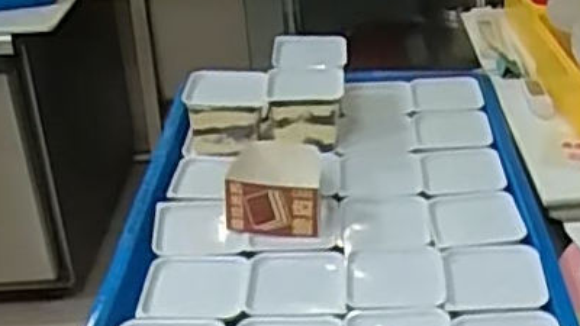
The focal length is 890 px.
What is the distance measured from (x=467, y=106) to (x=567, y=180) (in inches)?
7.39

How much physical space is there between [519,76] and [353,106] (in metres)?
0.23

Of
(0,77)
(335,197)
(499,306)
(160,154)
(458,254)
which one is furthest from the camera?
(0,77)

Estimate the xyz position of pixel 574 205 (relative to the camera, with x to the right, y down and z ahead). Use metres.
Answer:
(0.300, 0.045, 0.922)

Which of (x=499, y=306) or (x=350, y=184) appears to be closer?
(x=499, y=306)

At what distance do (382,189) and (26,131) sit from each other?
1.48 m

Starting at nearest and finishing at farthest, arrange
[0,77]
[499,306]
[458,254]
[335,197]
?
1. [499,306]
2. [458,254]
3. [335,197]
4. [0,77]

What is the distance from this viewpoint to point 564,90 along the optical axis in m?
1.08

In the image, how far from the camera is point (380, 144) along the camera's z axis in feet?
3.42

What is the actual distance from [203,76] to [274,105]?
0.11 metres

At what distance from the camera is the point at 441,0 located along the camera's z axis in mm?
2420

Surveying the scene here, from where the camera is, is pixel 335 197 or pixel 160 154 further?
pixel 160 154

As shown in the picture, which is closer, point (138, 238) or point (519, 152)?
point (138, 238)

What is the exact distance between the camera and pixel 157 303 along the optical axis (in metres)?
0.80

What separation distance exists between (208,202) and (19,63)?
1.28m

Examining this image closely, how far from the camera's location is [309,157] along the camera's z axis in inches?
36.88

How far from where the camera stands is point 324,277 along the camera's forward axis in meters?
0.84

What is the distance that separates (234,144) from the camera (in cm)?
99.9

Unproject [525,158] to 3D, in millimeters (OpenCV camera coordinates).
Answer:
(268, -5, 997)

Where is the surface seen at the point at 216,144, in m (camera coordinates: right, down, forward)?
(-0.082, -0.022, 1.010)

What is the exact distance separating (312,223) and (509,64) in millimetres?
458

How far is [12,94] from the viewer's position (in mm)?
2154

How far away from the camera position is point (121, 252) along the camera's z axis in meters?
0.90
